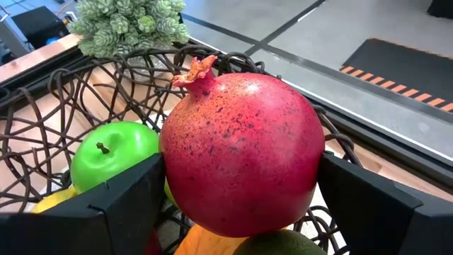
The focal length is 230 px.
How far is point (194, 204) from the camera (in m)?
0.093
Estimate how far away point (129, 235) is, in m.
0.073
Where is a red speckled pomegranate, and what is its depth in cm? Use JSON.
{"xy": [241, 134], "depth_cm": 8.4}
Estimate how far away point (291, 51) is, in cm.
172.1
